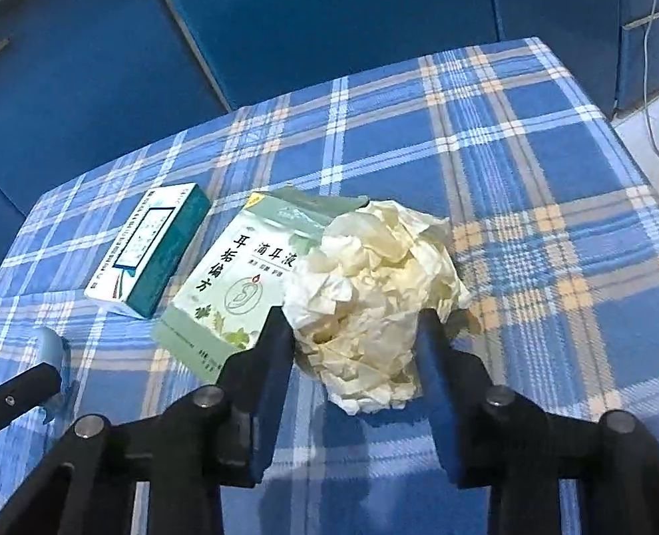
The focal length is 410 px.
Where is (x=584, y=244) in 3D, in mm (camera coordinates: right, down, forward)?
(102, -6, 142)

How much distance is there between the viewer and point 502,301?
0.145 m

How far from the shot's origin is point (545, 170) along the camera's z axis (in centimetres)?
17.0

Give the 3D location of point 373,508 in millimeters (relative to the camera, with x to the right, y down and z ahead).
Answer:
(13, 81, 119)

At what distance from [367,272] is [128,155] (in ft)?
1.107

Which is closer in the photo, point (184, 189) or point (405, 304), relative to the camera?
point (405, 304)

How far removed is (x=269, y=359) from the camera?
9.5 centimetres

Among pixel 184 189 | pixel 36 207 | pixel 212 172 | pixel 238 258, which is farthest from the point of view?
pixel 36 207

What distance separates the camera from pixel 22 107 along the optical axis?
1.340 ft

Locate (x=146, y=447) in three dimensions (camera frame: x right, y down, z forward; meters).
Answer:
(-0.037, 0.038, 0.072)

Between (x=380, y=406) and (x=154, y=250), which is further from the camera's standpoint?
(x=154, y=250)

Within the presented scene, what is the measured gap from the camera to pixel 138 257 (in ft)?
0.696

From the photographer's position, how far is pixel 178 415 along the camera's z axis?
74mm

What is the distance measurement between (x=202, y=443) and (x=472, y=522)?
0.089m

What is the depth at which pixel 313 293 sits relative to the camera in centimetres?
11.2

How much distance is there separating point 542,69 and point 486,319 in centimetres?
18.0

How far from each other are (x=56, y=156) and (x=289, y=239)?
1.658 ft

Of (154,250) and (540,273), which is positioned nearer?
(540,273)

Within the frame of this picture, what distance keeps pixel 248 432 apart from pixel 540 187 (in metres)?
0.159

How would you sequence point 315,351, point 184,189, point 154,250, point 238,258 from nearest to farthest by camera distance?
1. point 315,351
2. point 238,258
3. point 154,250
4. point 184,189

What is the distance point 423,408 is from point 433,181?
4.35 inches

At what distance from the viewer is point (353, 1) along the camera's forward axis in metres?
0.466

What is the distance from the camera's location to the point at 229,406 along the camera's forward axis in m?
0.079
